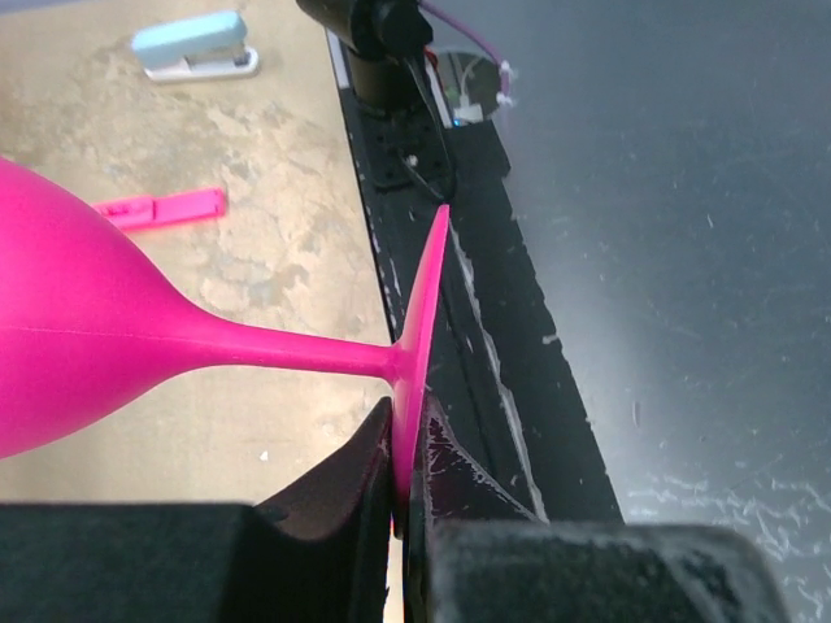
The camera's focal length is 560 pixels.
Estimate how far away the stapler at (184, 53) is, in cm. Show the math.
True span: about 9.7 cm
Opposite edges: (142, 62), (244, 41)
Span in pixels = sqrt((244 - 142)^2 + (62 - 41)^2) = 104 px
Distance = focal length * true span / span in pixels = 560 * 9.7 / 104 = 52.2 cm
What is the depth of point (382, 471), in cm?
9.9
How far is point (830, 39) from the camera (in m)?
0.516
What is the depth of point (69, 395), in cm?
11.3
